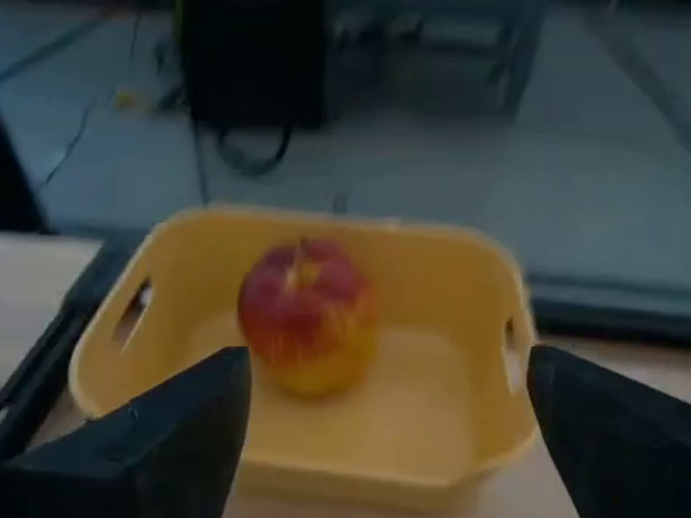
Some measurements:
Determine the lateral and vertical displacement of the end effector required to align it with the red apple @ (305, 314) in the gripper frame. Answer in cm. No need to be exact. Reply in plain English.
The sideways and vertical offset from the gripper's axis to the red apple @ (305, 314) is 3cm left and 4cm down.
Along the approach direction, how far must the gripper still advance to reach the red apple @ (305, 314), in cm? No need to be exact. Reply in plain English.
Depth-wise, along the approach, the red apple @ (305, 314) lies in front of the fingers by 13cm.
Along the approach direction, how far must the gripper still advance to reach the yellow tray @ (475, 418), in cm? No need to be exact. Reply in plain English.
Depth-wise, along the approach, the yellow tray @ (475, 418) lies in front of the fingers by 15cm.
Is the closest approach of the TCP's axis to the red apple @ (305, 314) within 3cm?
no
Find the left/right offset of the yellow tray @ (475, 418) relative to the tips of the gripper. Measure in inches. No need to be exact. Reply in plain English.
The left-right offset of the yellow tray @ (475, 418) with respect to the end effector is 2in right.
